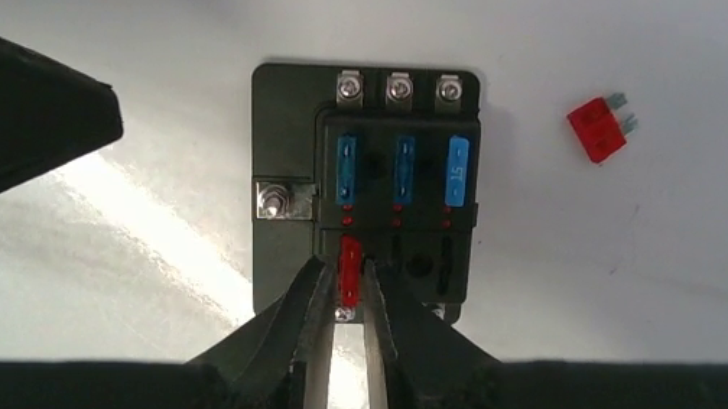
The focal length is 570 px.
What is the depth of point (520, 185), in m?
0.188
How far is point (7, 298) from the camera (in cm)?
19.5
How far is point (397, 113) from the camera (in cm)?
17.0
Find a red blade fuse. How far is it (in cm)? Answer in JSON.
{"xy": [601, 132], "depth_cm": 18.2}
